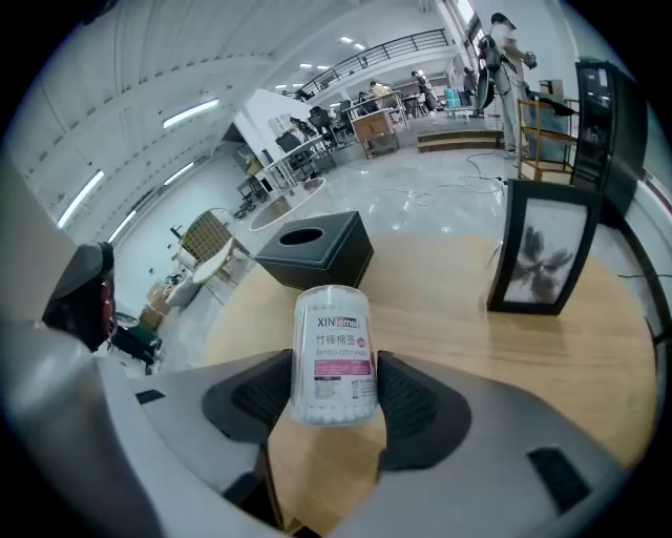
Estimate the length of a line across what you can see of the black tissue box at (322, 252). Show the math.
Physical size ~ 22.4 cm
Opposite edges: (259, 262), (371, 246)
Apparent size = sqrt((371 - 259)**2 + (262 - 246)**2) = 113 px
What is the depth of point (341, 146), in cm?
329.1
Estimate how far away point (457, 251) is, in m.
0.229
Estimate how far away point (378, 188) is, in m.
1.595
